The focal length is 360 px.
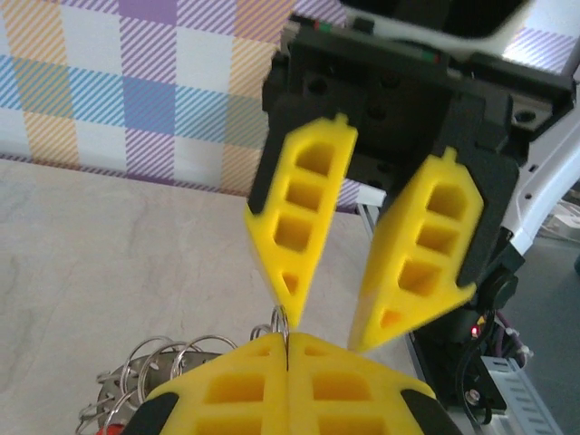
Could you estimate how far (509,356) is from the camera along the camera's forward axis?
1.342ft

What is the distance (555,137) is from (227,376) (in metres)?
0.363

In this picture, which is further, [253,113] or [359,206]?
[359,206]

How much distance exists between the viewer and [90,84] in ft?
1.951

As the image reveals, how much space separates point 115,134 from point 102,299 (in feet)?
1.201

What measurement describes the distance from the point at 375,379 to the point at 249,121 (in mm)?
594

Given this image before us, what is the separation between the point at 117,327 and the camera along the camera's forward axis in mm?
352

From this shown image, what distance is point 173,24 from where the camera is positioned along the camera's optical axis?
55.0cm

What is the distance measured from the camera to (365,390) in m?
0.066

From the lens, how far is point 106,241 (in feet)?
1.524

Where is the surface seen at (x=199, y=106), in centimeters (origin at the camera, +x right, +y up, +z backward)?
(-14.6, 19.3, -61.0)

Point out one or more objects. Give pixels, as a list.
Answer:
- keyring (283, 322)

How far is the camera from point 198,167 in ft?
2.174

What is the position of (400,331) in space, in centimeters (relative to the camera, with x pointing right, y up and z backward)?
(3.3, -3.2, -10.1)

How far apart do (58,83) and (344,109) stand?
660 mm

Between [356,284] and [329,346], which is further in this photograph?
[356,284]

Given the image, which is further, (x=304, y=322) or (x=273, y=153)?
(x=304, y=322)

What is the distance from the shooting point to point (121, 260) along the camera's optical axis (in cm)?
43.8
